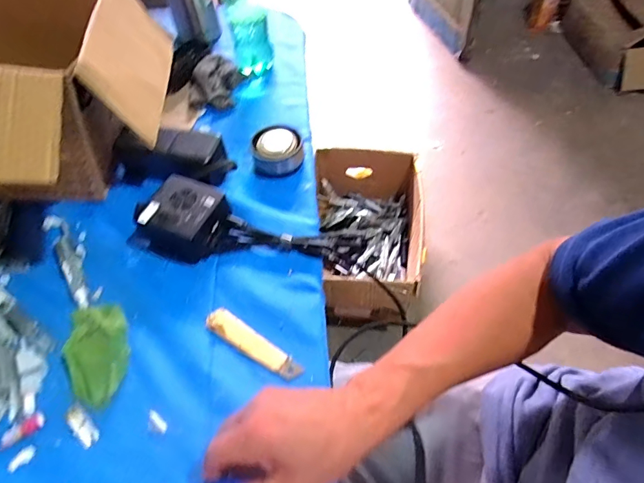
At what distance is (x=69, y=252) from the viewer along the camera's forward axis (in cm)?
48.9

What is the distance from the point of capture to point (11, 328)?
425mm

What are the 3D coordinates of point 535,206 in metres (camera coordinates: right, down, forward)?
(0.646, -0.106, 1.290)

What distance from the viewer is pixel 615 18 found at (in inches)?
59.10

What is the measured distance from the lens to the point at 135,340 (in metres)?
0.433

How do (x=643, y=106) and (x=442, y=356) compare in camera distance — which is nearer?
(x=442, y=356)

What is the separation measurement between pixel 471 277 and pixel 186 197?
36.31 inches

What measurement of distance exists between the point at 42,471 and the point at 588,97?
180.4cm

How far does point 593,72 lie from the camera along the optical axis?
5.061ft

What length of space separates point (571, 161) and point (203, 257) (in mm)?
1297

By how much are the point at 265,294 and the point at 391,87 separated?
167.3cm

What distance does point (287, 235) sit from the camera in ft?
1.611

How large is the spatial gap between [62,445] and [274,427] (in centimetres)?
21.0

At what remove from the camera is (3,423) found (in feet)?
1.272

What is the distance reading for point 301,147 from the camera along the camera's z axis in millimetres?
571

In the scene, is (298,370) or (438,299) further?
(438,299)

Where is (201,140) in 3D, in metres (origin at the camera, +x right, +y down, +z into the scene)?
(-0.151, -0.126, 0.547)

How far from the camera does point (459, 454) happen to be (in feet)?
1.441

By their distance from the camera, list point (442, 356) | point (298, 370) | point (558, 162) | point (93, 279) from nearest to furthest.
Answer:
1. point (442, 356)
2. point (298, 370)
3. point (93, 279)
4. point (558, 162)

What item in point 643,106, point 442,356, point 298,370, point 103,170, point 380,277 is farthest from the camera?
point 643,106

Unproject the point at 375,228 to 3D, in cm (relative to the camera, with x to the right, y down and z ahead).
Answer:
(15.2, -3.7, 121.6)

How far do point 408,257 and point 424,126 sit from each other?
582 millimetres

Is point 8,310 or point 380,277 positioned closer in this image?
point 8,310
